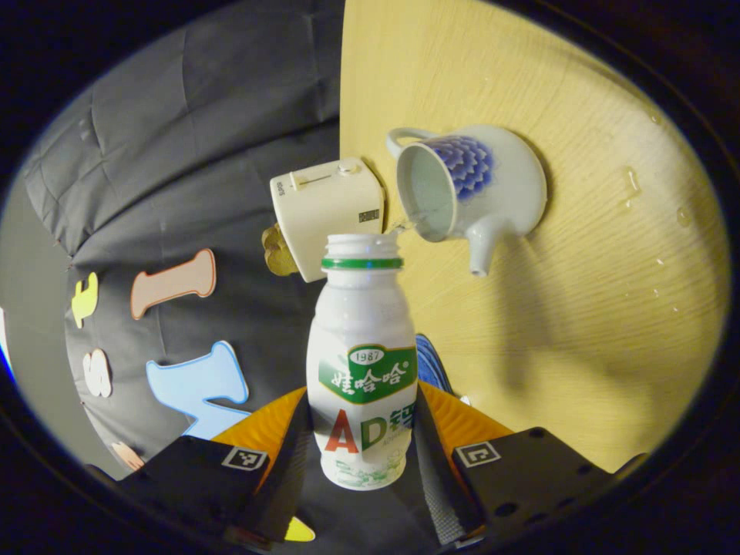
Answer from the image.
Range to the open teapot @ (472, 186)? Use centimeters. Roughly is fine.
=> 12 centimeters
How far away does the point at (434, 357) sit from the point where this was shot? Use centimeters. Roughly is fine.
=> 42 centimeters
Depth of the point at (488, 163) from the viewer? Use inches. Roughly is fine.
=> 5 inches
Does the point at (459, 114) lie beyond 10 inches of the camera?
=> Nope
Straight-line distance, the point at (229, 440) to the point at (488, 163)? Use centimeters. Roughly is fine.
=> 21 centimeters
